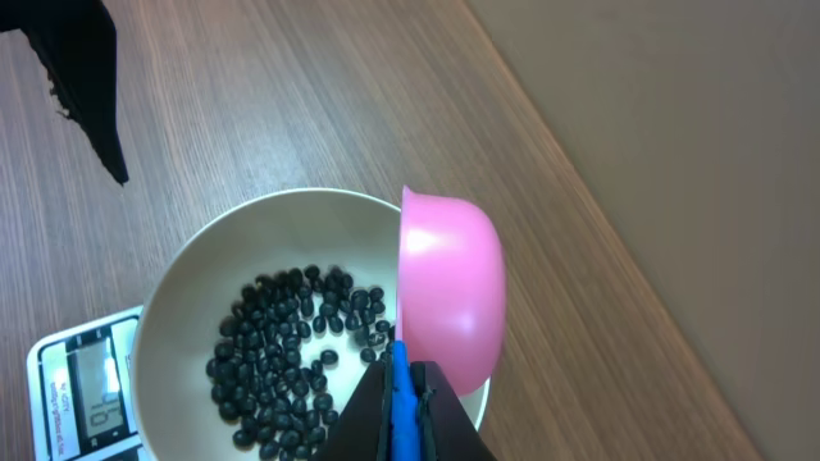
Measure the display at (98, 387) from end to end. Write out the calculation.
Real size: about 4.9 cm
Edges: (93, 344), (104, 430)
Apparent size = sqrt((104 - 93)^2 + (430 - 344)^2) = 87 px
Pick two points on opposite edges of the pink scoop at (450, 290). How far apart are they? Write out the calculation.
Real size: about 3.5 cm
Edges: (399, 290), (506, 292)
Apparent size = sqrt((506 - 399)^2 + (292 - 290)^2) = 107 px
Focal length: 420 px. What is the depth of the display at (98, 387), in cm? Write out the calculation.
Depth = focal length * real size / apparent size = 420 * 4.9 / 87 = 23.7 cm
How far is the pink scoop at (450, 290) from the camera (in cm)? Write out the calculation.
Depth = focal length * real size / apparent size = 420 * 3.5 / 107 = 13.7 cm
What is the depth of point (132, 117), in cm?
33.9
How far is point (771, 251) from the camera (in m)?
0.31
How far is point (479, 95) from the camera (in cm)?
46.0
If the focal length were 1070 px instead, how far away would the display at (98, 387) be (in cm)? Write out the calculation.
Depth = focal length * real size / apparent size = 1070 * 4.9 / 87 = 60.3 cm
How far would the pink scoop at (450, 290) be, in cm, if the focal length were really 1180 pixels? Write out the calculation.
Depth = focal length * real size / apparent size = 1180 * 3.5 / 107 = 38.6 cm
